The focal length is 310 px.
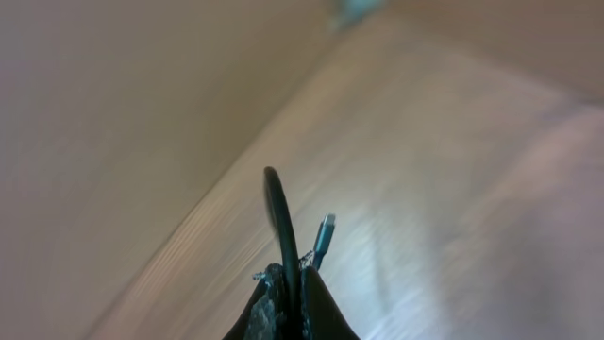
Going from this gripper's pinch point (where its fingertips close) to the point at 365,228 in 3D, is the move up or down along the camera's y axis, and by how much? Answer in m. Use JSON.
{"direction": "down", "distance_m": 0.057}

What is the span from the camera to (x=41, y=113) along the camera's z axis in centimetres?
33.5

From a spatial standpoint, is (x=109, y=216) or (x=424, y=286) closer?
(x=424, y=286)

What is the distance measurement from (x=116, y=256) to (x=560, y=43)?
0.73m

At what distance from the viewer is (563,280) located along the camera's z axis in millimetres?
368

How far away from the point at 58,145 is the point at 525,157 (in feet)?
2.00

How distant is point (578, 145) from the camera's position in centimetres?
40.5

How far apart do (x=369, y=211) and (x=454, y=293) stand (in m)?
0.16

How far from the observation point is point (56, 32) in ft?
1.00

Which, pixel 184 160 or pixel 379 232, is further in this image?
pixel 184 160

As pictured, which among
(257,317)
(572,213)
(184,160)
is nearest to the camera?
(257,317)

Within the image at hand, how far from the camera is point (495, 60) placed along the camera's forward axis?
0.47 meters

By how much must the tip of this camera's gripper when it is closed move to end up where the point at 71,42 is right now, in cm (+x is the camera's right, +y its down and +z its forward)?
(-24.0, -16.8, 22.4)

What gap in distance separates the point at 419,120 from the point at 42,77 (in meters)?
0.50

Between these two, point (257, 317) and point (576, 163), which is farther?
point (576, 163)

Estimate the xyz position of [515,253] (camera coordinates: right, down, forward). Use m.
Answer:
(0.280, 0.110, 0.393)

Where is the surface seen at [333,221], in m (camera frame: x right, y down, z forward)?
(0.055, 0.085, 0.492)

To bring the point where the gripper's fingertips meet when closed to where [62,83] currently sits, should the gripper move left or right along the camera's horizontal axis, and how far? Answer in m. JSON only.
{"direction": "left", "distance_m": 0.260}

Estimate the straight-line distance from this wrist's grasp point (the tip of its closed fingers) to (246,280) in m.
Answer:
0.46

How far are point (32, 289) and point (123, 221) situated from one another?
149mm

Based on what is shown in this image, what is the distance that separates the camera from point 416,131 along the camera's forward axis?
0.49 m

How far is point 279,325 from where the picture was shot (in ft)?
0.20

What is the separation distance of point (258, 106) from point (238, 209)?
0.19 m

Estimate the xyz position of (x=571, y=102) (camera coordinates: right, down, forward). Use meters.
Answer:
(0.380, -0.092, 0.424)

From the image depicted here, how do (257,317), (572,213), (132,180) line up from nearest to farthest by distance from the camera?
(257,317)
(572,213)
(132,180)

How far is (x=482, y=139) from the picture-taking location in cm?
45.0

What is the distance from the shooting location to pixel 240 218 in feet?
1.82
